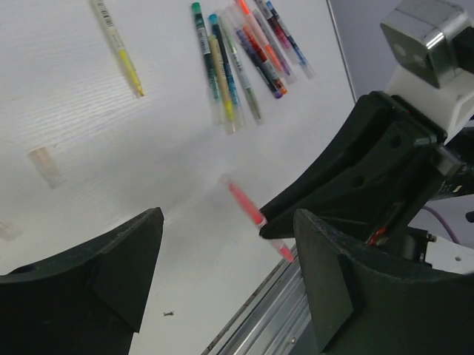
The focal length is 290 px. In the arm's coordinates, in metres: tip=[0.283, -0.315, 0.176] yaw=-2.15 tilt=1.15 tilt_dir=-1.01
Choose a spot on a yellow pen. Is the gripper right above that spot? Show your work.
Yellow pen: pixel (119, 48)
Spot straight below the gripper: (115, 211)
Gap right in the picture ≈ -0.005 m
Gap up in the picture ≈ 0.153 m
Picture right, in the arm's axes = (cos(yaw), sin(yaw)) = (cos(-2.15), sin(-2.15)) = (-0.547, -0.837)
Picture up, in the arm's axes = (-sin(yaw), cos(yaw)) = (0.837, -0.547)
Move = gap right · picture right + gap up · picture up = -0.005 · (-0.547, -0.837) + 0.153 · (0.837, -0.547) = (0.131, -0.080) m
Goal = tip + move = (0.283, -0.315) + (0.131, -0.080) = (0.414, -0.395) m
Distance to move = √(0.131² + (-0.080)²) = 0.153 m
Lined up (within 0.02 m)? 0.153 ≥ 0.02, so no
